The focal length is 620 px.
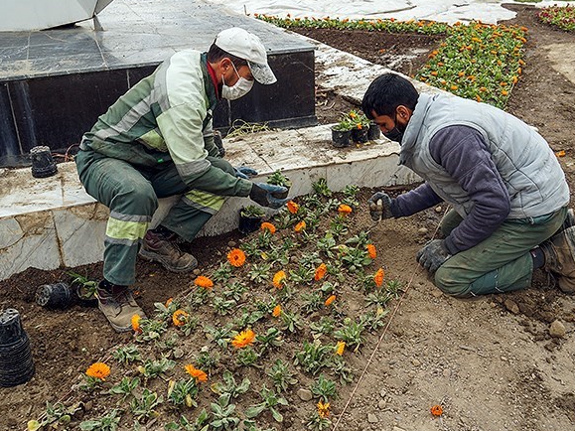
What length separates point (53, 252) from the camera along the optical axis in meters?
3.83

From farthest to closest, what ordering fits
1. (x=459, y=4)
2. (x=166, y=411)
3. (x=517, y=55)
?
(x=459, y=4)
(x=517, y=55)
(x=166, y=411)

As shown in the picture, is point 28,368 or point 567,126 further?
point 567,126

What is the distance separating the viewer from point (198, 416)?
2629 millimetres

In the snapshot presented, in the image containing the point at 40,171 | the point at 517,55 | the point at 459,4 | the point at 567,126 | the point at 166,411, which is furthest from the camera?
the point at 459,4

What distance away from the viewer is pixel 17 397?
2.94 meters

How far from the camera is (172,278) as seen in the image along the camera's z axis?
3844 mm

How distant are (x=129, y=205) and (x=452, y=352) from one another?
182 centimetres

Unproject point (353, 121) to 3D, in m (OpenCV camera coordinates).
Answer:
(0.49, -0.70, 4.60)

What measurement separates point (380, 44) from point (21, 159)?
5.68 metres

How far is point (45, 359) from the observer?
3199 millimetres

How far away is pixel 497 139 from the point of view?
10.1 ft

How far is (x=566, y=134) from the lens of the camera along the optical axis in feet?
18.4

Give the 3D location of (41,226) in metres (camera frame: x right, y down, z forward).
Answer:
(-1.46, 0.07, 3.72)

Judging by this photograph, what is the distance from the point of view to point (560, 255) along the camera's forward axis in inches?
132

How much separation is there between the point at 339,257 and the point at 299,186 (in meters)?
0.77

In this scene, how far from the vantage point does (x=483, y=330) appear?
318 centimetres

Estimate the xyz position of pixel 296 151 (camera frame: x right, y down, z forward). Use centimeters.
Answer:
(7, -47, 455)

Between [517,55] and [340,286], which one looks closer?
[340,286]

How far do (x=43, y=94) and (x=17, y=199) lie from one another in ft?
3.31

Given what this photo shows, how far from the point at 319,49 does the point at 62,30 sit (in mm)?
3031

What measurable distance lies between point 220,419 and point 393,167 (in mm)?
2456
